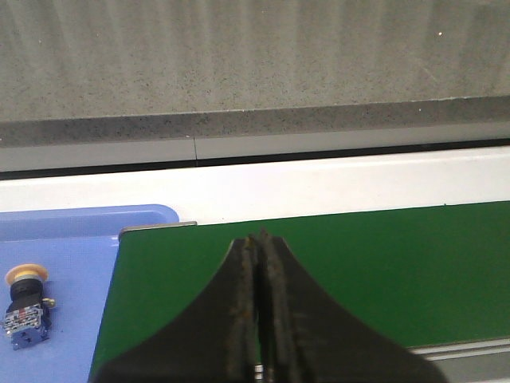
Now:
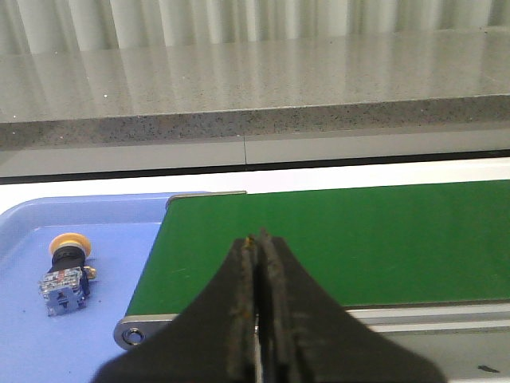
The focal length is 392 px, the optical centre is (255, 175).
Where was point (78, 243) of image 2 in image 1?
[34, 274]
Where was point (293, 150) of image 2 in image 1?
[242, 147]
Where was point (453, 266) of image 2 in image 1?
[371, 310]
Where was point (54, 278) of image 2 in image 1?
[15, 317]
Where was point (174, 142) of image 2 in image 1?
[121, 142]
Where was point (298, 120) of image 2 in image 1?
[246, 122]
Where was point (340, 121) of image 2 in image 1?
[287, 123]
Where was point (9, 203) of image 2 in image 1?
out of view
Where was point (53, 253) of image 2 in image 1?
[10, 286]
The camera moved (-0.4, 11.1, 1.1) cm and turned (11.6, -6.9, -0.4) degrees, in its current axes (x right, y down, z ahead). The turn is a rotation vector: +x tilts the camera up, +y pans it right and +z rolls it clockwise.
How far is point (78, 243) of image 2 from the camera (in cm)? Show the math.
Match in image 1: (34, 274)
Lens distortion: small
Without the rotation = (34, 274) rotated by (-11.6, 6.9, 0.4) degrees = (78, 354)
Disparity in y = 354 - 243 = 111 px
Pixels from centre = 354 - 175 = 179 px
Depth = (focal length · move down - pixels from centre · move ahead) / disparity = (392 · 11.1 - 179 · 1.1) / 111 = (4351.2 - 196.9) / 111 = 4154.3 / 111 = 37.4 cm
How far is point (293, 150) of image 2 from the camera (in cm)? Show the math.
Match in image 1: (242, 147)
Lens distortion: small
Without the rotation = (242, 147) rotated by (-11.6, 6.9, 0.4) degrees = (289, 227)
Disparity in y = 227 - 150 = 77 px
Pixels from centre = 227 - 175 = 52 px
Depth = (focal length · move down - pixels from centre · move ahead) / disparity = (392 · 11.1 - 52 · 1.1) / 77 = (4351.2 - 57.2) / 77 = 4294 / 77 = 55.8 cm
